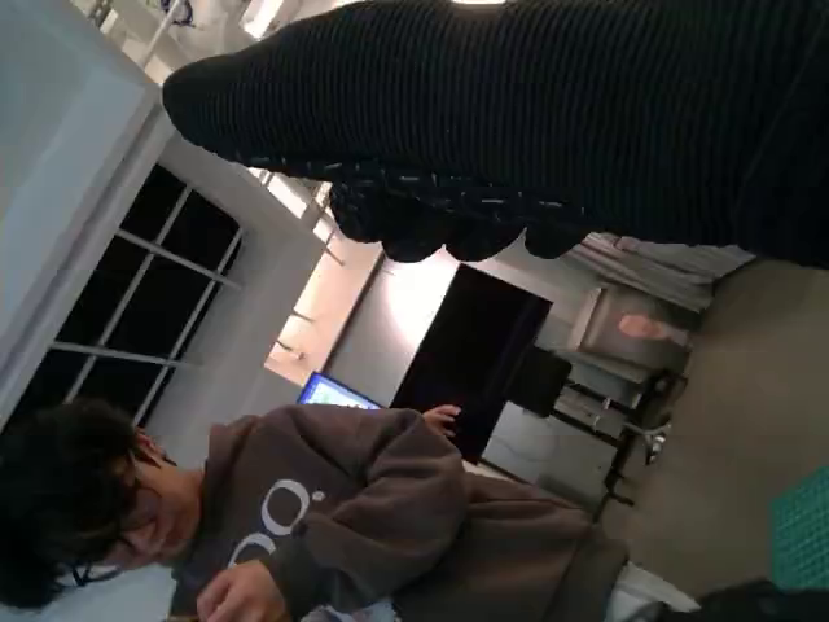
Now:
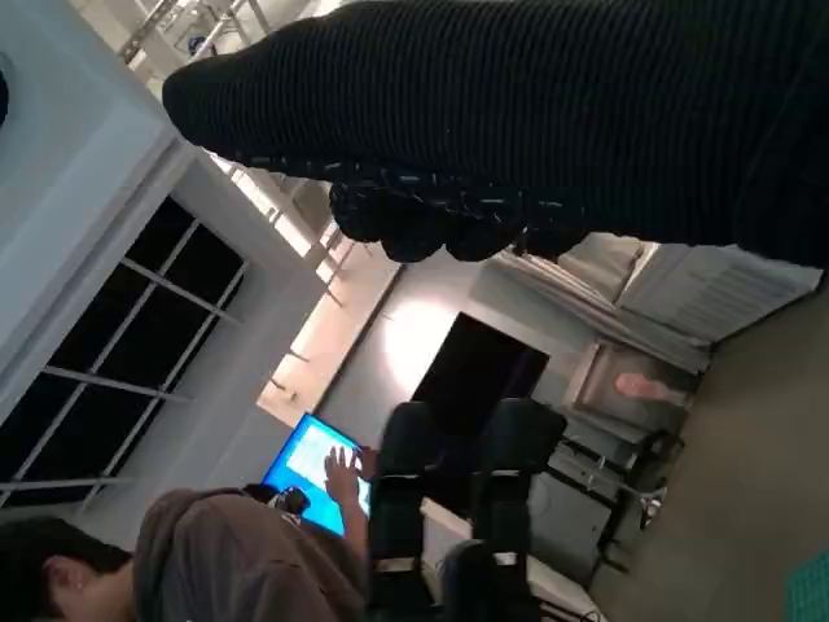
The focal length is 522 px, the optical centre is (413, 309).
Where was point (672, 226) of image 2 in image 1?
on the gripper
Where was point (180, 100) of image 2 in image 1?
on the gripper
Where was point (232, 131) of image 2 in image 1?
on the gripper
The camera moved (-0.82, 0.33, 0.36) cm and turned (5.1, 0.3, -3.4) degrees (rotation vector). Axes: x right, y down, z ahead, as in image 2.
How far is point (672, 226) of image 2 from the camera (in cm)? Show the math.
Same point in image 1: it moves with the camera, so can't triangulate
Estimated depth ≈ 6.4 cm
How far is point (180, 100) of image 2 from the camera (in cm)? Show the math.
Same point in image 1: it moves with the camera, so can't triangulate
Estimated depth ≈ 8.8 cm
